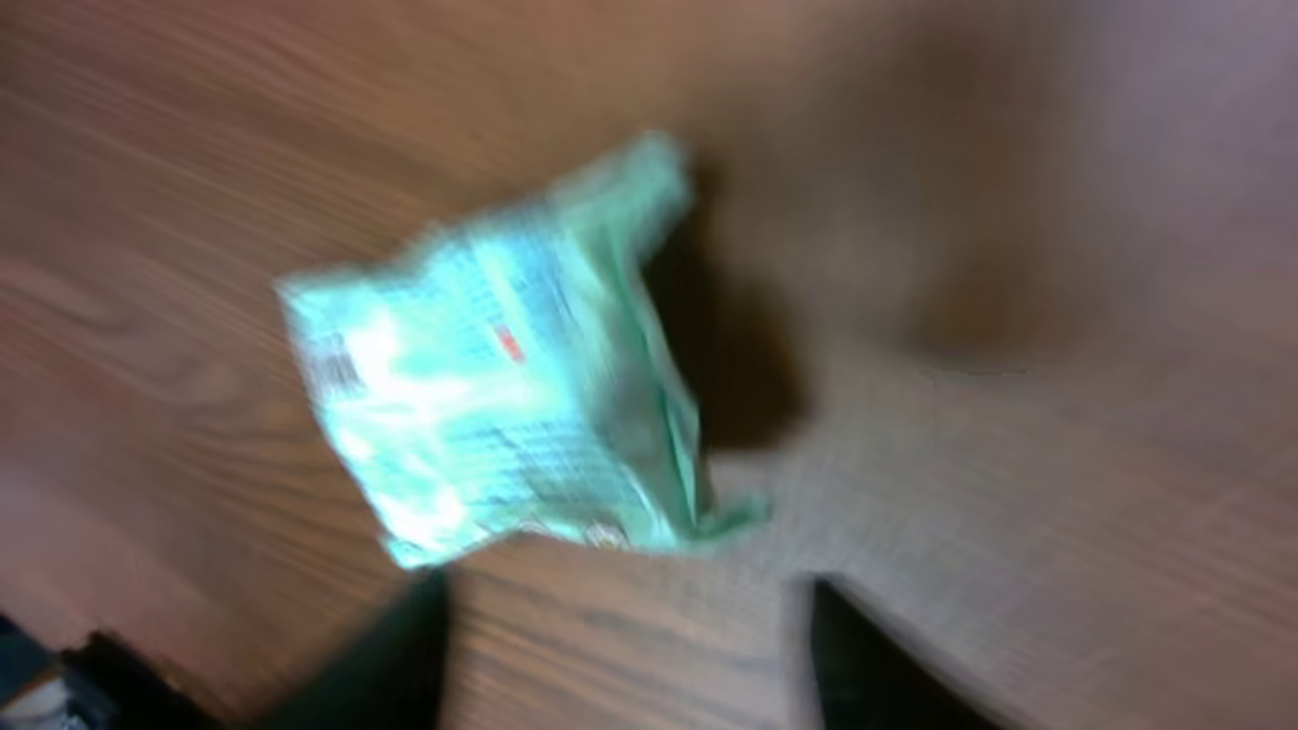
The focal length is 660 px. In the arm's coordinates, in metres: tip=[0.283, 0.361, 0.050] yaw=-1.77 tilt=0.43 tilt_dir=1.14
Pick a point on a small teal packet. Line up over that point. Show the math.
Small teal packet: at (508, 414)
Where the gripper would land: (712, 499)
Error right in the picture ≈ -0.038 m
Error up in the picture ≈ 0.014 m
Picture right, in the arm's axes = (cos(yaw), sin(yaw)) = (cos(-1.77), sin(-1.77)) = (-0.198, -0.980)
Picture up, in the arm's axes = (-sin(yaw), cos(yaw)) = (0.980, -0.198)
Move = error right × picture right + error up × picture up = -0.038 × (-0.198, -0.980) + 0.014 × (0.980, -0.198) = (0.021, 0.034) m
Target = tip + move = (0.283, 0.361) + (0.021, 0.034) = (0.304, 0.395) m
Distance to move = √(0.021² + 0.034²) = 0.040 m
Lined up already (within 0.02 m)? 0.040 ≥ 0.02, so no
